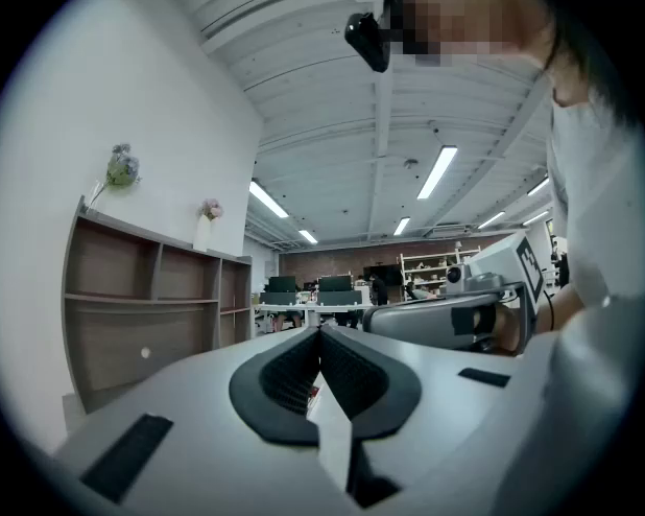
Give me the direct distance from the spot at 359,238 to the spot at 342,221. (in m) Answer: 1.02
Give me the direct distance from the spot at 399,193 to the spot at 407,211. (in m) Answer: 0.96
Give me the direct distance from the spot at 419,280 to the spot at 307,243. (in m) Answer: 3.81
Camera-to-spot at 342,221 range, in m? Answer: 4.26
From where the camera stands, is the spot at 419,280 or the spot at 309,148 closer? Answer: spot at 309,148
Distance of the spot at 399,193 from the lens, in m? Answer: 2.95
